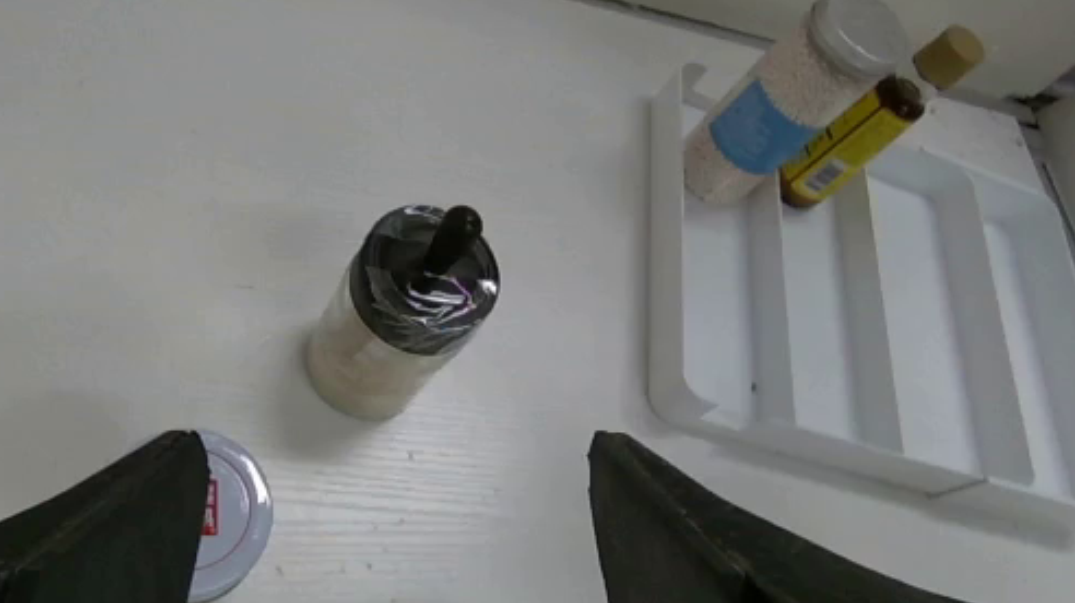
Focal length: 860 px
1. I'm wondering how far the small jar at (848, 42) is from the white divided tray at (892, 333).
9.0 in.
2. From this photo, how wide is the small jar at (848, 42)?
2.2 in.
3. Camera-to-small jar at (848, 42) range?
18.4 in.
